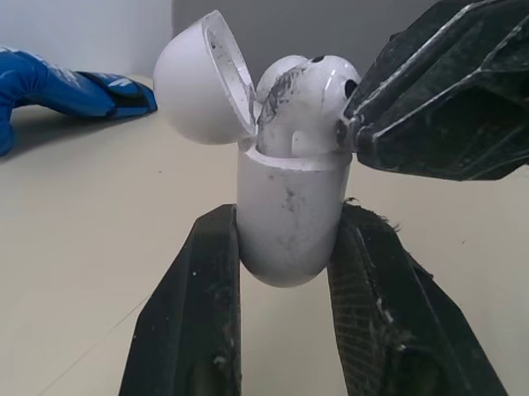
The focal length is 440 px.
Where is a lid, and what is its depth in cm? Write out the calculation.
Pixel: (203, 79)
Edges: (182, 32), (225, 143)
Apparent size = sqrt((225 - 182)**2 + (143 - 32)**2) = 119 px
True size ~ 2.0 cm
Depth = focal length * true size / apparent size = 440 * 2.0 / 119 = 7.4 cm
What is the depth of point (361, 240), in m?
0.07
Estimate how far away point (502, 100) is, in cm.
6.6
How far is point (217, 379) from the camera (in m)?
0.06
